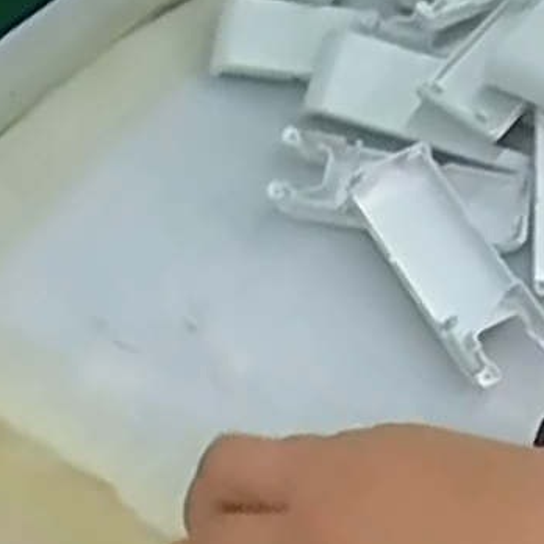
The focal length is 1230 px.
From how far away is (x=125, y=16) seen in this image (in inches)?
22.81

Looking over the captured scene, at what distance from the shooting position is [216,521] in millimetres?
375

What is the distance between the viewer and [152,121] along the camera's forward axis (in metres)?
0.527

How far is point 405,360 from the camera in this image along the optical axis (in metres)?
0.471

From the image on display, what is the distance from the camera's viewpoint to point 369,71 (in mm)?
520

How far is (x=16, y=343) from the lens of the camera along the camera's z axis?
0.474 meters

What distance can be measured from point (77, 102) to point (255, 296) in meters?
0.116

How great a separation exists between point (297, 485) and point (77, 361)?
13.5 centimetres

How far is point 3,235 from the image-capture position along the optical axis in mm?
498

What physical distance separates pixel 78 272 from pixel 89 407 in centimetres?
6.0

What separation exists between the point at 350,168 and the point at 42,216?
12.4 centimetres

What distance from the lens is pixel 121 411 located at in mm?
461

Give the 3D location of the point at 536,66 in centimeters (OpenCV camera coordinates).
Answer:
(10.7, -8.3, 49.9)

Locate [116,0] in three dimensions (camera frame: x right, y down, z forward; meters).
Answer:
(-0.068, -0.121, 0.582)

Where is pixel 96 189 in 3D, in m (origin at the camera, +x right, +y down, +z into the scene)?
(-0.069, -0.032, 0.512)

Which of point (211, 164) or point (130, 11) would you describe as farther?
point (130, 11)

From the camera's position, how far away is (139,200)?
0.512 m

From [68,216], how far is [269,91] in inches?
3.97

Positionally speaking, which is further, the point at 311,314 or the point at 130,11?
the point at 130,11

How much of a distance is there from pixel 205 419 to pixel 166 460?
0.071 feet

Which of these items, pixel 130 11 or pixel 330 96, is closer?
pixel 330 96
